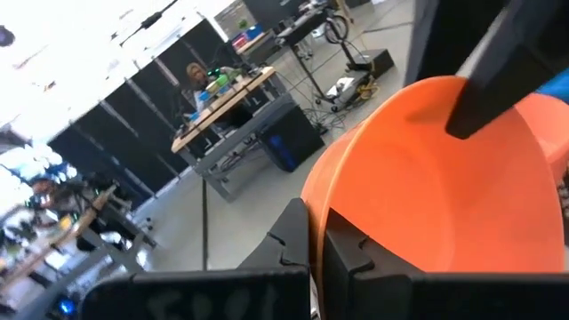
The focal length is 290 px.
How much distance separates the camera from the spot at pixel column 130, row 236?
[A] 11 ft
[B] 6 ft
A
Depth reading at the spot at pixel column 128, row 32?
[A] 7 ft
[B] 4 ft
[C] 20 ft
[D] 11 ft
D
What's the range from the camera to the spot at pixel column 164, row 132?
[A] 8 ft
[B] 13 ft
B
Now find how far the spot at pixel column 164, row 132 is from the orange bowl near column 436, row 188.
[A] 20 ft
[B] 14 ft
B
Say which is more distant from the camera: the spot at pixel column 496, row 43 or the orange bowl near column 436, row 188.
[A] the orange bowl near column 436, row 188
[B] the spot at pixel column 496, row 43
A
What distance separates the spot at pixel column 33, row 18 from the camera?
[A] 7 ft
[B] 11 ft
B
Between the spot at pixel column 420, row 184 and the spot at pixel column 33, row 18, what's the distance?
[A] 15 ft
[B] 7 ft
A
